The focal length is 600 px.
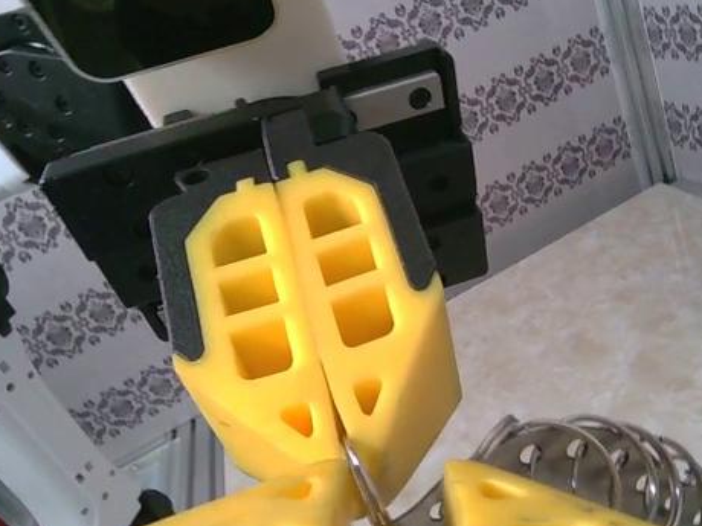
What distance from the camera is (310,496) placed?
0.079m

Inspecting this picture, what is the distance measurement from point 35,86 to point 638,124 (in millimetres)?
822

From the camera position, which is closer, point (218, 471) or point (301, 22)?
point (301, 22)

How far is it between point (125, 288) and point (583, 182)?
826mm

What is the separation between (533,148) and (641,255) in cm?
21.6

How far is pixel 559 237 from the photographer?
0.894 meters

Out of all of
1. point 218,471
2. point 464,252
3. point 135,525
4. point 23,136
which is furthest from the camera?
point 218,471

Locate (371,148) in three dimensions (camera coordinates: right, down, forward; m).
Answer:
(0.005, -0.024, 0.128)

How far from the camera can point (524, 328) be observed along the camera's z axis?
707 millimetres

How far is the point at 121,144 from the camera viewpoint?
14.3 centimetres

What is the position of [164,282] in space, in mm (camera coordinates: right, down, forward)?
(-36, 4, 118)

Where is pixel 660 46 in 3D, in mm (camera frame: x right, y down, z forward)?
(406, -285, 755)

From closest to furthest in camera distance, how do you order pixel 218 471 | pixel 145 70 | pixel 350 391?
pixel 350 391, pixel 145 70, pixel 218 471

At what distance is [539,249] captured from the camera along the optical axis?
2.934ft

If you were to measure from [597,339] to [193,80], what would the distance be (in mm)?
589

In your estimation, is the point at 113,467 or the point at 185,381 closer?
the point at 185,381

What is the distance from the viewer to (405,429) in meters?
0.102

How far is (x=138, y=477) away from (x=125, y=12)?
800mm

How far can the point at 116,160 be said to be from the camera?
13.9cm

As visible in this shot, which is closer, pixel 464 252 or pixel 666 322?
pixel 464 252

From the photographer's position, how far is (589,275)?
0.733m

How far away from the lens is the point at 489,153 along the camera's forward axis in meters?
0.821

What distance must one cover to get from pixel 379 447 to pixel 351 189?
5.2 centimetres
